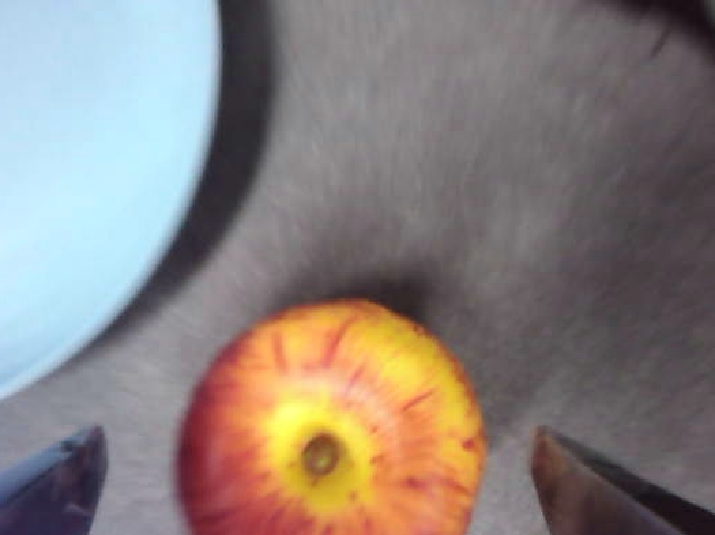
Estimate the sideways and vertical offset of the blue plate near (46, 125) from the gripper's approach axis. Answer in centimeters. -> Go 8.1 cm left and 6.1 cm up.
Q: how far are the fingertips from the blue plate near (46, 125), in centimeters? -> 12.7 cm away.
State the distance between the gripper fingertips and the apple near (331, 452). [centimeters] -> Looks like 0.7 cm.
